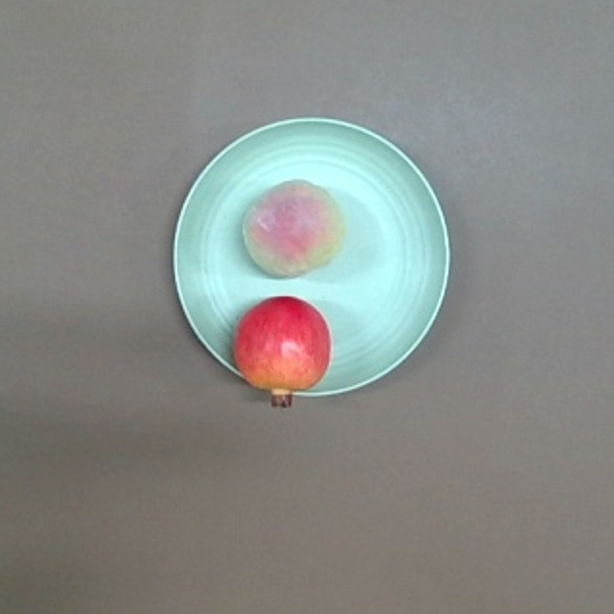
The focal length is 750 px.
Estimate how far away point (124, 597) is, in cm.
68.2
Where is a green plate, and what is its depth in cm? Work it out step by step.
Pixel: (380, 295)
Endpoints: (181, 211), (440, 298)
Apparent size = √((440 − 181)² + (298 − 211)²) = 273 px
Physical size ≈ 22.4 cm
Depth = focal length × physical size / apparent size = 750 × 22.4 / 273 = 61.5 cm
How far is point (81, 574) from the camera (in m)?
0.675
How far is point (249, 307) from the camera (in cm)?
62.7
